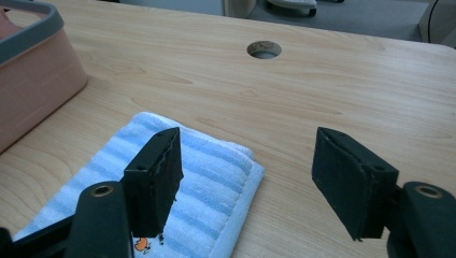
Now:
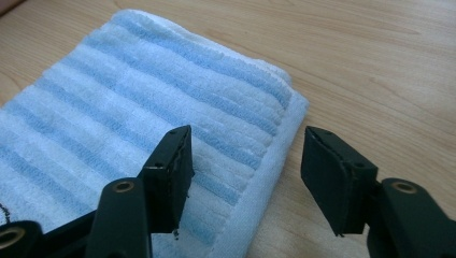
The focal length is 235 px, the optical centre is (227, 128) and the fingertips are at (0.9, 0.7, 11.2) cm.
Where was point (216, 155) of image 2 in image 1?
[205, 207]
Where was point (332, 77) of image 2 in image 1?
[282, 148]
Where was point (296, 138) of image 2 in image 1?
[256, 192]
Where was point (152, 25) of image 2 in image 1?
[161, 124]
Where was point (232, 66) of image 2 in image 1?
[213, 148]
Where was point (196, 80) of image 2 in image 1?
[190, 158]
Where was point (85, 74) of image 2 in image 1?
[119, 158]
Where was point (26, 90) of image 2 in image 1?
[81, 171]
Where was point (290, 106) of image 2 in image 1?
[251, 173]
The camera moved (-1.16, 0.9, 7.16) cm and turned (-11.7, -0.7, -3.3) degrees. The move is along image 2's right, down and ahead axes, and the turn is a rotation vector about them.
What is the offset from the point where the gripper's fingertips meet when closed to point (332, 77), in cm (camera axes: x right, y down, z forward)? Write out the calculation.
In image 1: (282, 148)
Lens distortion: small
Without the rotation = (282, 148) rotated by (11.7, 0.7, 3.3) degrees = (285, 103)
Disparity in x = 285 - 332 = -47 px
Pixels from centre = 285 - 227 = 58 px
Depth = (focal length × move right - pixels from centre × move ahead) / disparity = (235 × (-1.16) - 58 × 7.16) / (-47) = (-272.6 - 415.28) / (-47) = -687.88 / (-47) = 14.6 cm
Right of the camera = (x - centre x) × depth / focal length = (332 - 227) × 14.6 / 235 = 6.5 cm
Down from the camera = (y - centre y) × depth / focal length = (77 - 128) × 14.6 / 235 = -3.2 cm
From the fingertips = (right, down, depth) - fingertips = (6.5, -3.2, 14.6) - (0.9, 0.7, 11.2) = (5.6, -3.9, 3.4) cm
Between the fingers? no
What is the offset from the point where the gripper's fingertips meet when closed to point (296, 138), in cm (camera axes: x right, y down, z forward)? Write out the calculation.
In image 1: (256, 192)
Lens distortion: small
Without the rotation = (256, 192) rotated by (11.7, 0.7, 3.3) degrees = (256, 144)
Disparity in x = 256 - 296 = -40 px
Pixels from centre = 256 - 227 = 29 px
Depth = (focal length × move right - pixels from centre × move ahead) / disparity = (235 × (-1.16) - 29 × 7.16) / (-40) = (-272.6 - 207.64) / (-40) = -480.24 / (-40) = 12.0 cm
Right of the camera = (x - centre x) × depth / focal length = (296 - 227) × 12.0 / 235 = 3.5 cm
Down from the camera = (y - centre y) × depth / focal length = (138 - 128) × 12.0 / 235 = 0.5 cm
From the fingertips = (right, down, depth) - fingertips = (3.5, 0.5, 12.0) - (0.9, 0.7, 11.2) = (2.6, -0.2, 0.8) cm
Between the fingers? maybe
